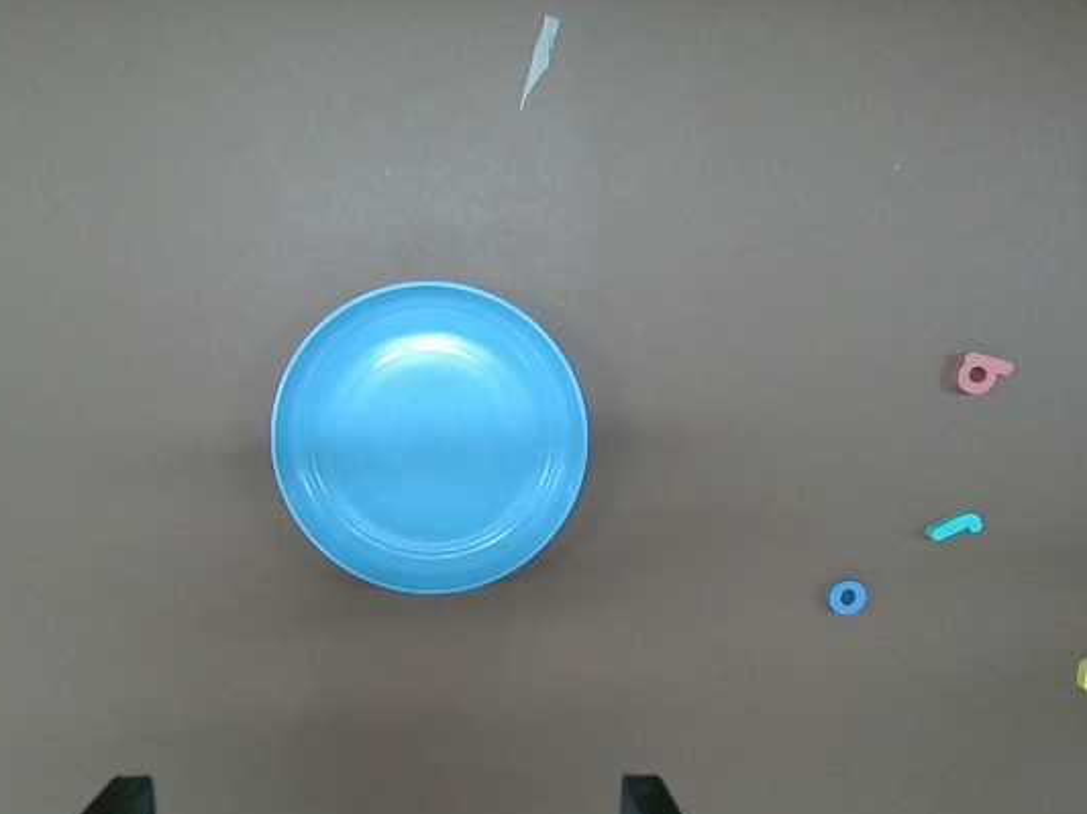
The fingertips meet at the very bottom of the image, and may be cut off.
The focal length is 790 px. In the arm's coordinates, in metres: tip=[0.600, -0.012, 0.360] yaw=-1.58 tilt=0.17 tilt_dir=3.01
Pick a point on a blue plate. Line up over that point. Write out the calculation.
Blue plate: at (431, 425)
Spot straight below the gripper: (435, 447)
Error right in the image ~ -0.002 m
Error up in the image ~ 0.014 m
Image right, in the arm's axes = (cos(yaw), sin(yaw)) = (cos(-1.58), sin(-1.58)) = (-0.009, -1.000)
Image up, in the arm's axes = (-sin(yaw), cos(yaw)) = (1.000, -0.009)
Move = error right * image right + error up * image up = -0.002 * (-0.009, -1.000) + 0.014 * (1.000, -0.009) = (0.014, 0.002) m
Goal = tip + move = (0.600, -0.012) + (0.014, 0.002) = (0.614, -0.010) m
Distance to move = sqrt(0.014**2 + 0.002**2) = 0.014 m
Lined up before moving (within 0.02 m)? 0.014 < 0.02, so yes
